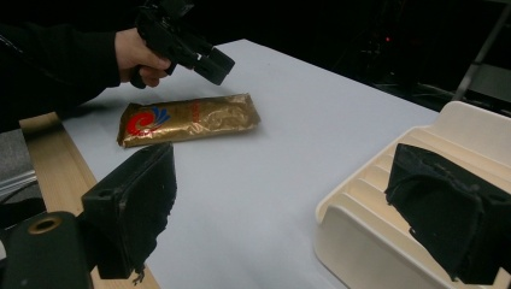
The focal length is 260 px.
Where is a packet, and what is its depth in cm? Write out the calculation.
Position in the image: (181, 121)
Edges: (119, 126), (255, 111)
Apparent size = sqrt((255 - 119)^2 + (126 - 111)^2) = 137 px
True size ≈ 19.3 cm
Distance = focal length * true size / apparent size = 260 * 19.3 / 137 = 36.6 cm
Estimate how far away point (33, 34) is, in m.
0.32
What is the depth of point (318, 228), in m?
0.21
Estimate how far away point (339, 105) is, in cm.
46.6
